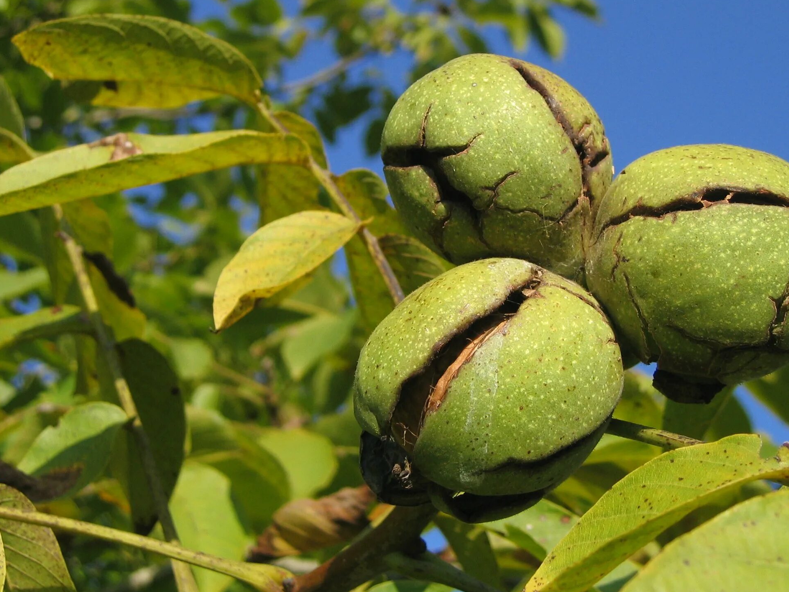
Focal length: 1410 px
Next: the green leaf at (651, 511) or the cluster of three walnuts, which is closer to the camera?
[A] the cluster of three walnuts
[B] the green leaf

B

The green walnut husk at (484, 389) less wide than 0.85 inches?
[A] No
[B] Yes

A

